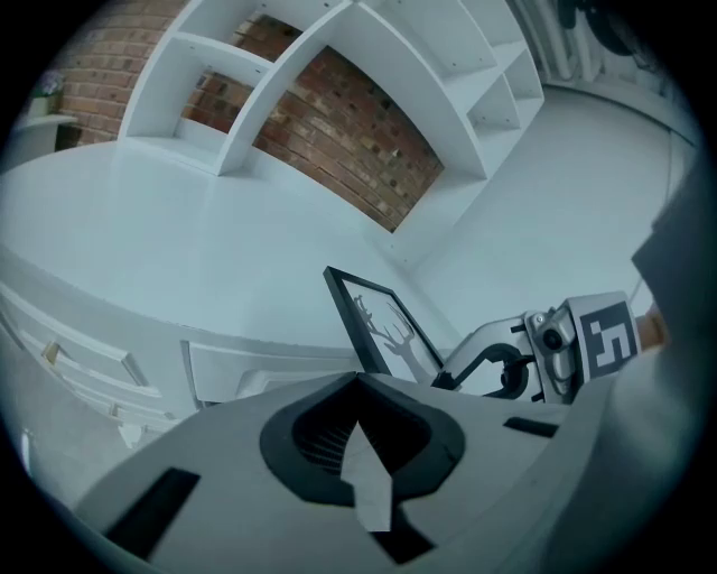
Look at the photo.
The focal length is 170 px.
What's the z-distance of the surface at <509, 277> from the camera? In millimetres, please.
The depth is 486 millimetres.
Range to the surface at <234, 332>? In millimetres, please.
About 96 millimetres from the camera.
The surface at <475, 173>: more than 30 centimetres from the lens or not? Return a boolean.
true
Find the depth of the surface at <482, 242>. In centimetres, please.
Approximately 53.0 centimetres.
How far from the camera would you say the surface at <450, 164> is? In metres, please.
Looks like 0.600 metres.
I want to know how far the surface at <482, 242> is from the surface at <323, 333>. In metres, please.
~0.652 metres
